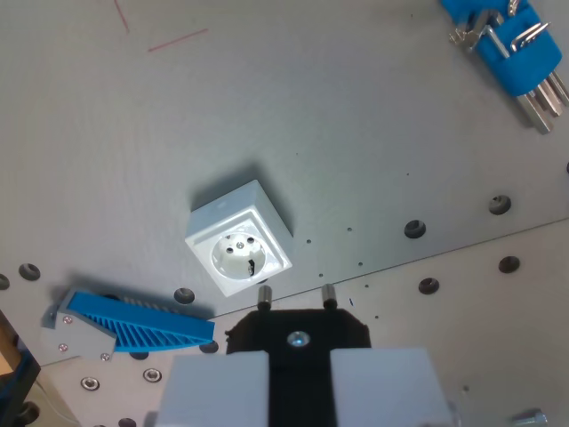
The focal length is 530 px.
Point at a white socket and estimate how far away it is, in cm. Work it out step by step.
Pixel: (237, 236)
Edges: (200, 260), (281, 218)
Span in pixels = sqrt((281 - 200)^2 + (260 - 218)^2) = 91 px
Real span: about 7.5 cm
Depth = focal length * real span / span in pixels = 530 * 7.5 / 91 = 43.7 cm
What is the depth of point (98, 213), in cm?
44.2
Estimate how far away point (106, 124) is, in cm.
40.5
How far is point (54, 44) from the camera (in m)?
0.38
